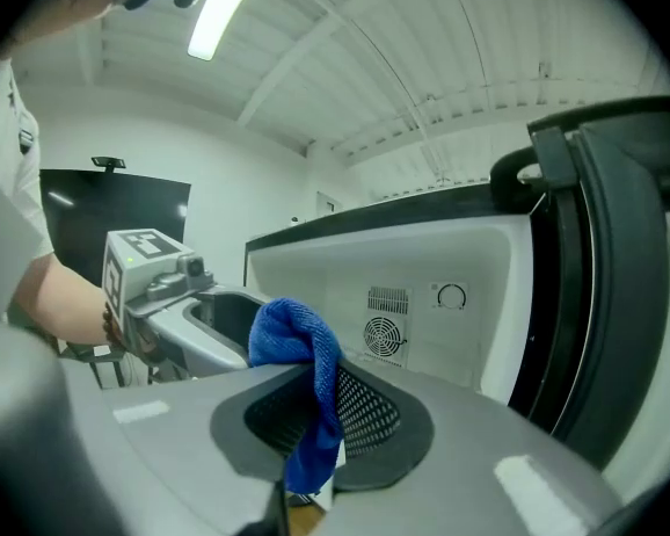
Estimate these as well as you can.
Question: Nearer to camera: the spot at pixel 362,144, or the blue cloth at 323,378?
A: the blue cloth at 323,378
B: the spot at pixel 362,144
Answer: A

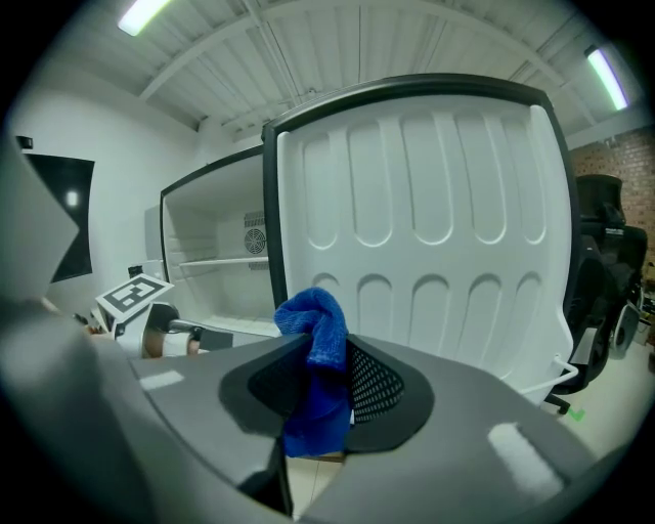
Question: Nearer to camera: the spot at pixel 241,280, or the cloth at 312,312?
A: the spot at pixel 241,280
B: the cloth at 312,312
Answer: B

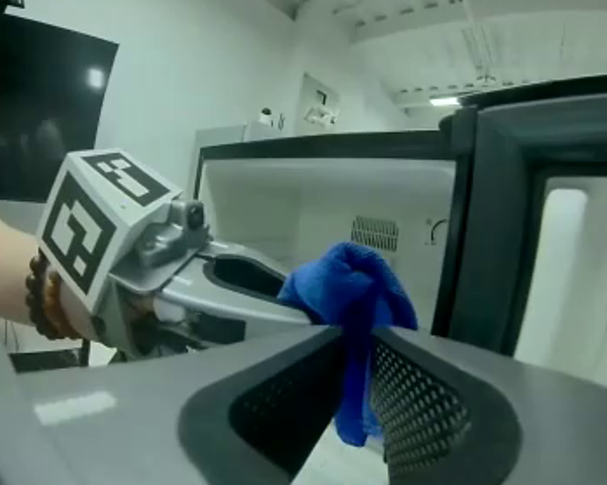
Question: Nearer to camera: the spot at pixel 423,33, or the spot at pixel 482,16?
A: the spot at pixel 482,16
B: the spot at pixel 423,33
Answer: A

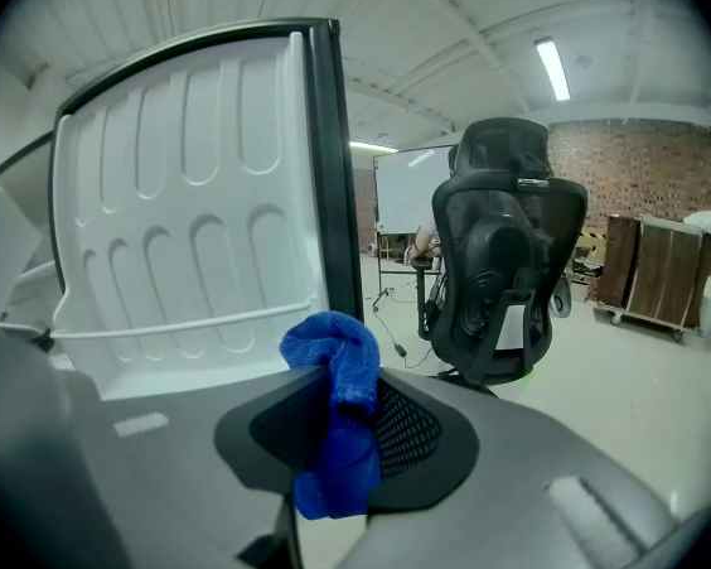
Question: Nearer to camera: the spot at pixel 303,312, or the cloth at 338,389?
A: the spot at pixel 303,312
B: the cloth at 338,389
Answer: B

